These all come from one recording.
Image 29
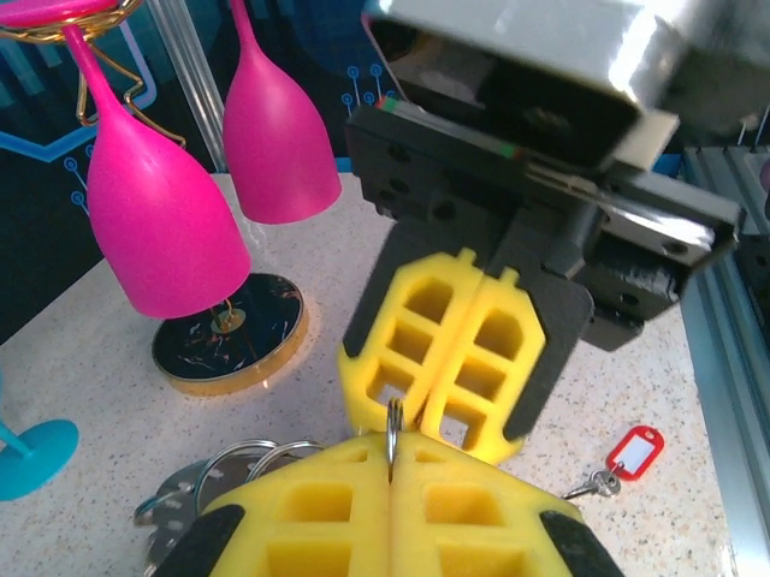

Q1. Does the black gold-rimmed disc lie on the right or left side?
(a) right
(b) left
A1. b

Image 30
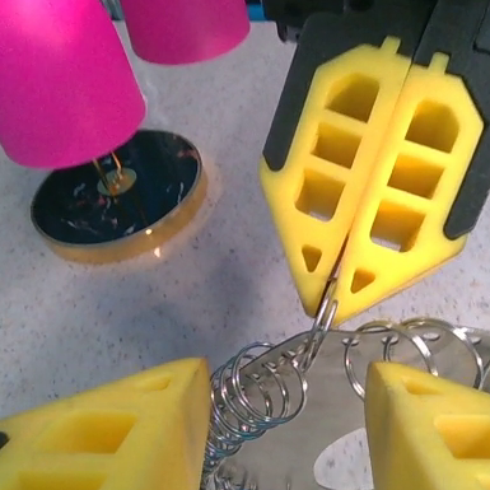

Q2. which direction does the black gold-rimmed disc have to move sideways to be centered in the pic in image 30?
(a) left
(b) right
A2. b

